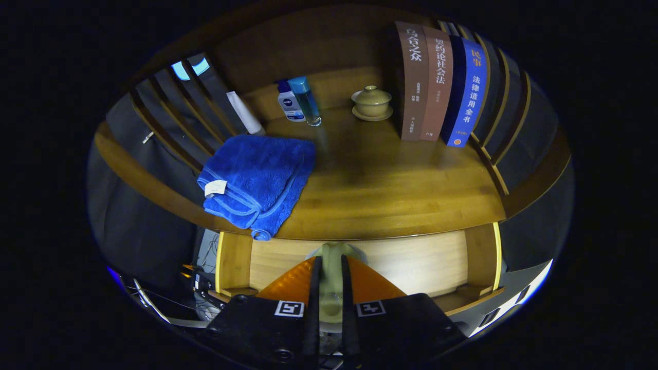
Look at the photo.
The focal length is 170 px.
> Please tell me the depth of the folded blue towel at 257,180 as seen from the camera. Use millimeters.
220 millimeters, roughly.
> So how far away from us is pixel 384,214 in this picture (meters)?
I'd estimate 0.218 meters.
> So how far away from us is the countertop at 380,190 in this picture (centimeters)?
It's about 23.8 centimeters away.
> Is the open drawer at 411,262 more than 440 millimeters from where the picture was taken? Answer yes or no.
No
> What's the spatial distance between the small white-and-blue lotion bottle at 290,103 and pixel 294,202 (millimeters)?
Just about 252 millimeters.
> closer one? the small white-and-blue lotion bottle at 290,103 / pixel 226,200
Going with pixel 226,200.
